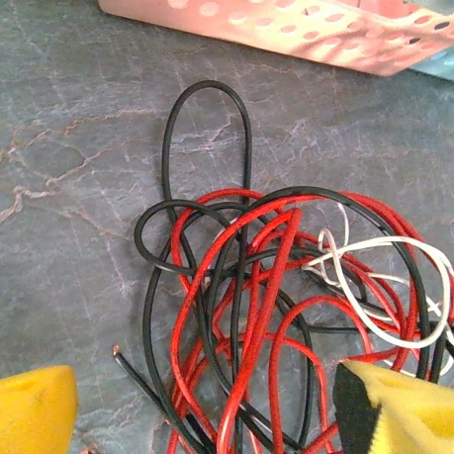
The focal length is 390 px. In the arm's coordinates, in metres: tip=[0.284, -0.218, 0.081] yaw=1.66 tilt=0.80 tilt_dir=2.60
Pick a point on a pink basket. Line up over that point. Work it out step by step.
Pink basket: at (376, 37)
Where the gripper would land: (115, 352)
Error right in the image ≈ 0.119 m
Error up in the image ≈ 0.152 m
Image right, in the arm's axes = (cos(yaw), sin(yaw)) = (cos(1.66), sin(1.66)) = (-0.089, 0.996)
Image up, in the arm's axes = (-sin(yaw), cos(yaw)) = (-0.996, -0.089)
Move = error right · image right + error up · image up = 0.119 · (-0.089, 0.996) + 0.152 · (-0.996, -0.089) = (-0.162, 0.105) m
New position = tip + move = (0.284, -0.218) + (-0.162, 0.105) = (0.122, -0.113) m
Length of the move = √((-0.162)² + 0.105²) = 0.193 m
Lined up to begin with (within 0.02 m)? 0.193 ≥ 0.02, so no
